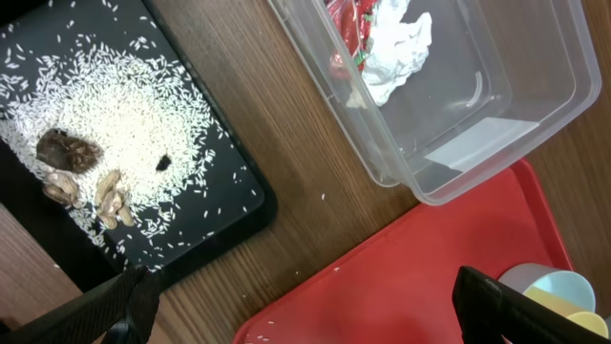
> How far forward of the tool tip is the black tray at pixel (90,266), along the tool axis? I need it in mm.
The axial distance from the jaws to the black tray is 154 mm.
> Sideways move to line up with the black tray, please. I need it in mm.
The left-right offset of the black tray with respect to the end effector is 207 mm left.
